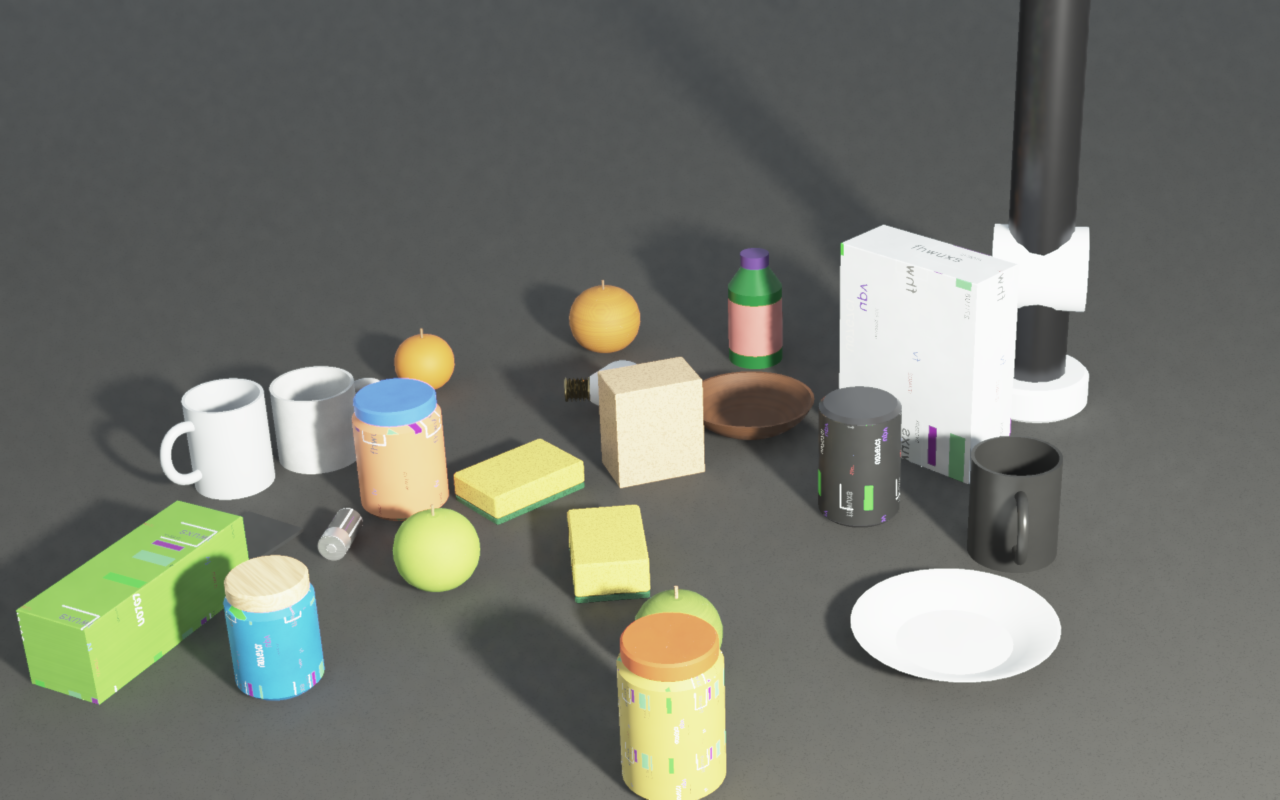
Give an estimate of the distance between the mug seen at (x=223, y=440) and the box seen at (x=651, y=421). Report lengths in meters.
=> 0.40 m
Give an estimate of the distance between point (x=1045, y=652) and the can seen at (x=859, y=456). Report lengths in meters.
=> 0.27 m
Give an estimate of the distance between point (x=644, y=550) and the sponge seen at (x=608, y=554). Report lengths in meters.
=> 0.03 m
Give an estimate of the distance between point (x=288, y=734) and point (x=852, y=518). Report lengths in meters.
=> 0.54 m
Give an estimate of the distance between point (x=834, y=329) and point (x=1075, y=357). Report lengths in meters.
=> 0.26 m
